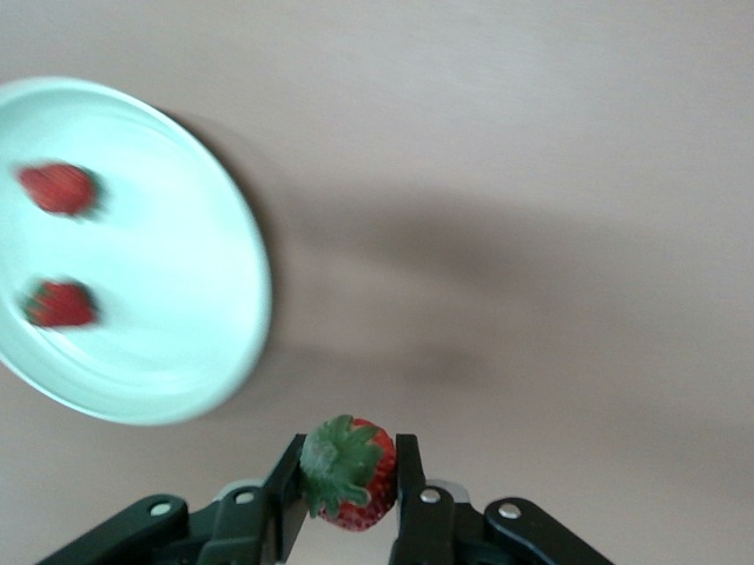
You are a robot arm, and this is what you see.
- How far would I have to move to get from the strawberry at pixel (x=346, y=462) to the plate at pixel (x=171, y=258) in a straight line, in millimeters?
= 191
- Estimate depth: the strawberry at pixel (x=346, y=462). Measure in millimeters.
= 133
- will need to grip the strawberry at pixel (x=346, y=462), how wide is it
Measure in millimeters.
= 28
